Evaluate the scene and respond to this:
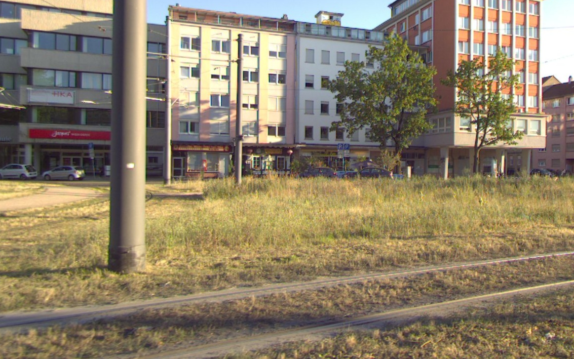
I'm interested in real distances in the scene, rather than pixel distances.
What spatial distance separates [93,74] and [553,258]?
58.2 meters

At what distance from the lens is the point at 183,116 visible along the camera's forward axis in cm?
5419

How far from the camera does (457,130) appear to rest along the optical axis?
5505 cm

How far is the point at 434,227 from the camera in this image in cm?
1047

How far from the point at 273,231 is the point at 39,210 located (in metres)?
8.15

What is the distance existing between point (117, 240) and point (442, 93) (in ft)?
183

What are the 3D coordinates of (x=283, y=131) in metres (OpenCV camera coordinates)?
(-0.28, -5.47, 57.00)

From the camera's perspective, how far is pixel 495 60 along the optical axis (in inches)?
1981

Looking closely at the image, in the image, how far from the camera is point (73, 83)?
56.8 meters

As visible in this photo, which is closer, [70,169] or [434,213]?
[434,213]

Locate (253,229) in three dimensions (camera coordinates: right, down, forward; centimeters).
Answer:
(-62, 94, 980)

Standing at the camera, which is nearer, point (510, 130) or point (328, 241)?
point (328, 241)

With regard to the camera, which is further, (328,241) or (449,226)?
(449,226)

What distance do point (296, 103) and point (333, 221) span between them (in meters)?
46.4

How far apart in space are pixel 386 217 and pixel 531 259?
219 inches

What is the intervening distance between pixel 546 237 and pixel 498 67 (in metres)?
44.7

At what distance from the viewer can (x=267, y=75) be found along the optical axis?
201 feet

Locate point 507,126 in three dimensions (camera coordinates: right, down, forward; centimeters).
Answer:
(2290, -532, 4831)

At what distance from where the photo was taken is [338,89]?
174 ft

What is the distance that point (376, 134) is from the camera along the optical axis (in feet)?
159

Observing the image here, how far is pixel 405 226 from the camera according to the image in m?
10.7

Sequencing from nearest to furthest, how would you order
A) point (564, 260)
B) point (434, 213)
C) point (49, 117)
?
point (564, 260) → point (434, 213) → point (49, 117)

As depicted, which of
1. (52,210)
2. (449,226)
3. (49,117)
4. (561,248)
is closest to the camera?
(561,248)
